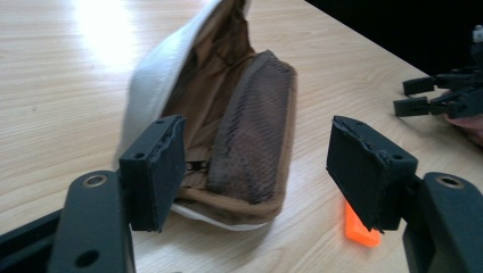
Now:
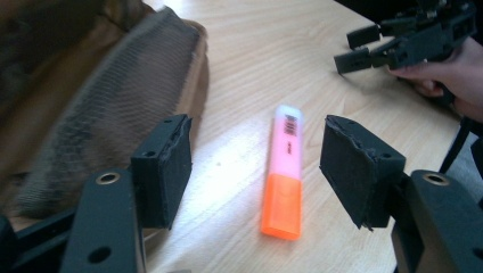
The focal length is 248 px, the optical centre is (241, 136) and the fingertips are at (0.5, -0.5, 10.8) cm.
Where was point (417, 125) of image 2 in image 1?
[472, 170]
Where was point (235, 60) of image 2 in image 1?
[309, 95]
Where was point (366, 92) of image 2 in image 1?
[421, 135]
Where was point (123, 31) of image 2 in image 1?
[225, 63]
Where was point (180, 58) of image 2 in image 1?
[281, 91]
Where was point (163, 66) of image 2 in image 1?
[272, 96]
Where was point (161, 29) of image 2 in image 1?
[266, 67]
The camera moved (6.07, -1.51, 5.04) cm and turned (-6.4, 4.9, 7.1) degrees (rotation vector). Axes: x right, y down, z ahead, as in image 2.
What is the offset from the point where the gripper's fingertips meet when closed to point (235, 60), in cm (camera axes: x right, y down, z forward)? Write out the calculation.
Match in image 1: (309, 95)
Lens distortion: small
With the camera's turn undone = (309, 95) rotated by (6.4, -4.9, -7.1) degrees = (281, 60)
Parallax in x = 281 − 235 = 46 px
Pixels from centre = 281 − 241 = 40 px
Depth = (focal length × move right − pixels from centre × move ahead) / parallax = (248 × 6.07 − 40 × 5.04) / 46 = (1505.36 − 201.6) / 46 = 1303.76 / 46 = 28.3 cm
Right of the camera = (x − centre x) × depth / focal length = (235 − 241) × 28.3 / 248 = -0.7 cm
Down from the camera = (y − centre y) × depth / focal length = (60 − 136) × 28.3 / 248 = -8.7 cm
Offset = (right, down, depth) − fingertips = (-0.7, -8.7, 28.3) − (0.5, -0.5, 10.8) = (-1.2, -8.2, 17.5) cm
Between the fingers? no
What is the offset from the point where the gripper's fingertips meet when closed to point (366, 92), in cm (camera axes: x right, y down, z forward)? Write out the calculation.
Match in image 1: (421, 135)
Lens distortion: small, but there's too little parallax to triangulate reliably
Depth ≈ 30.2 cm
Right of the camera = (x − centre x) × depth / focal length = (366 − 241) × 30.2 / 248 = 15.2 cm
Down from the camera = (y − centre y) × depth / focal length = (92 − 136) × 30.2 / 248 = -5.4 cm
Offset = (right, down, depth) − fingertips = (15.2, -5.4, 30.2) − (0.5, -0.5, 10.8) = (14.7, -4.9, 19.4) cm
Between the fingers? no
